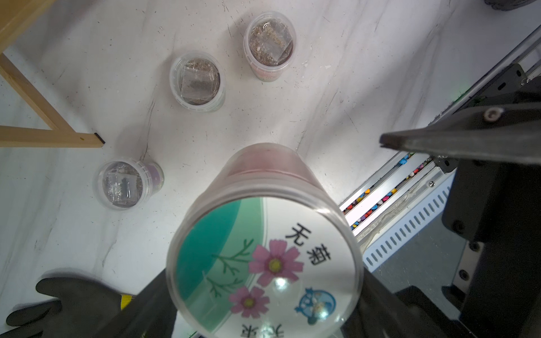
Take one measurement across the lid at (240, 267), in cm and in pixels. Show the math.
Real size ≈ 7.8 cm
Endpoints: (167, 267), (359, 267)
Apparent size = 359 − 167 = 192 px
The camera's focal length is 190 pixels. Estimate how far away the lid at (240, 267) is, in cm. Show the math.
Depth = focal length × real size / apparent size = 190 × 7.8 / 192 = 7.7 cm
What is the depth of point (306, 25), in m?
0.305
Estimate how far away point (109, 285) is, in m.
0.320
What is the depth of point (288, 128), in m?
0.316
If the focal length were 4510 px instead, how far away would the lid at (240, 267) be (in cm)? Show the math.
Depth = focal length × real size / apparent size = 4510 × 7.8 / 192 = 183.2 cm
